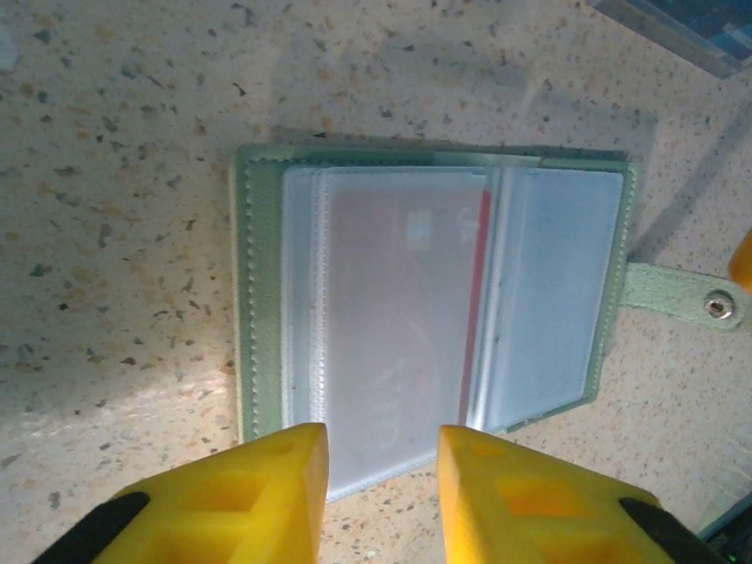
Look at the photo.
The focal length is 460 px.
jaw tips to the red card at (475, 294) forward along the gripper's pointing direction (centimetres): 6
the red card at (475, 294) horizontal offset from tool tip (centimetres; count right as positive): +3
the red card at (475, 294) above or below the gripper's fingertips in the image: above
